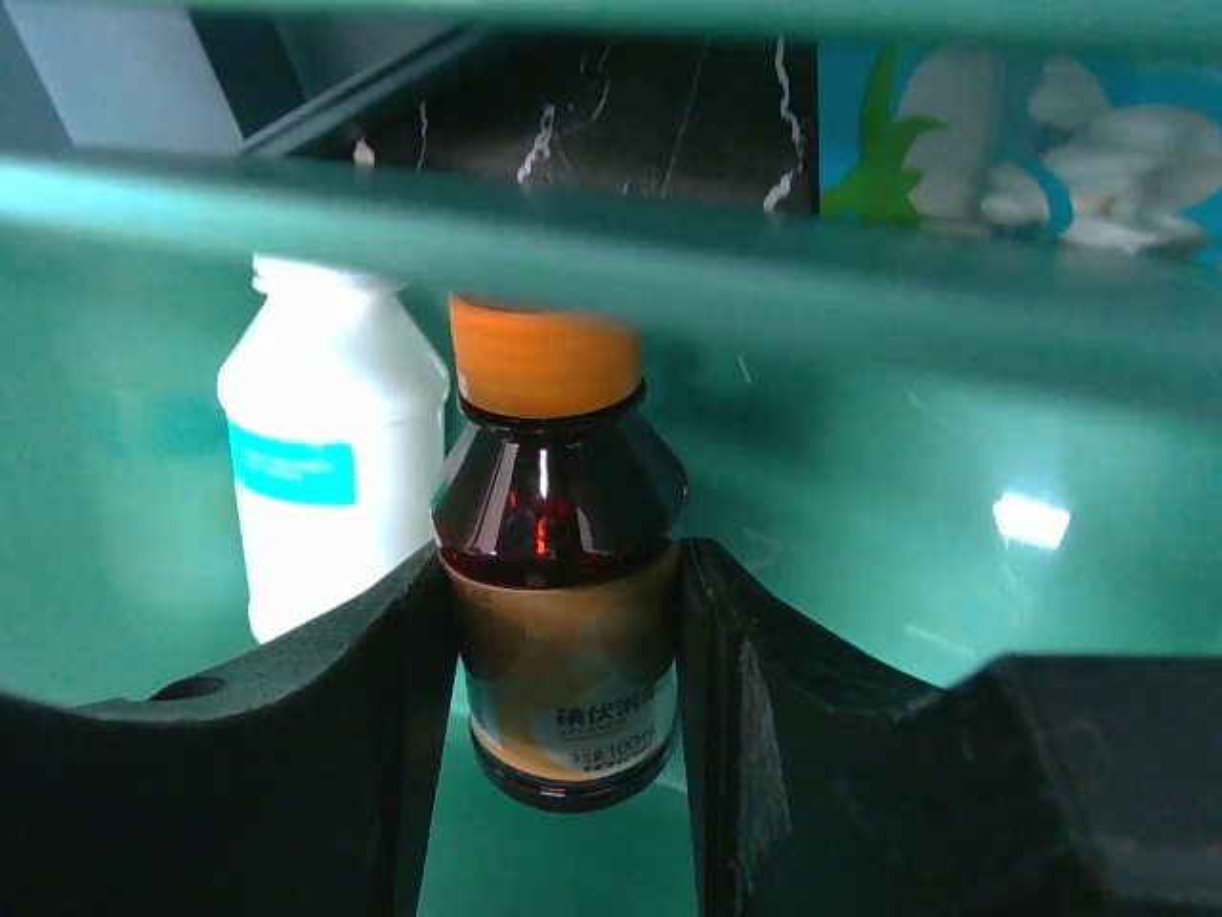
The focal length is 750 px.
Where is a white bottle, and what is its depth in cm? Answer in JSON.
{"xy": [333, 386], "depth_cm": 14.1}
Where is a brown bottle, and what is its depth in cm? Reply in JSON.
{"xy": [562, 497], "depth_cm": 11.0}
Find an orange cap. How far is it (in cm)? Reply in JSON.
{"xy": [531, 363], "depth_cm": 10.2}
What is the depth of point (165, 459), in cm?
14.7
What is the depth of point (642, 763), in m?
0.136
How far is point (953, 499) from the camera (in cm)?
14.9
